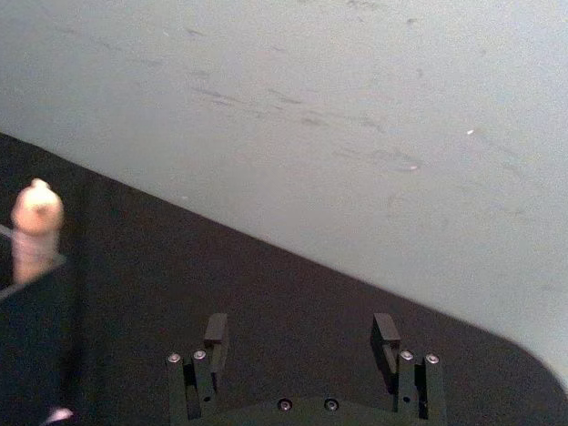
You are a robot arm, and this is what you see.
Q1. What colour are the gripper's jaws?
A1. Black

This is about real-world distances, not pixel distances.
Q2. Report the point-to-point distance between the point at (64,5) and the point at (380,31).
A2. As the crow flies, the point at (64,5) to the point at (380,31) is 15.1 inches.

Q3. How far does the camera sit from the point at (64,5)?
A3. The point at (64,5) sits 17.1 inches from the camera.

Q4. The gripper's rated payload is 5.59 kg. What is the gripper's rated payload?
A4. 5.59 kg

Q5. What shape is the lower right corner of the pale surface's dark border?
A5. Rounded, curving downward

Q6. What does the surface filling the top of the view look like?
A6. It is a plain, light grey surface with dark scuff marks.

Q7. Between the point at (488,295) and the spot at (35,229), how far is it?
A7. The segment joining the spot at (35,229) and the point at (488,295) has a length of 17.5 inches.

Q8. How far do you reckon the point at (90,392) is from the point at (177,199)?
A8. The distance of the point at (90,392) from the point at (177,199) is about 11.2 inches.

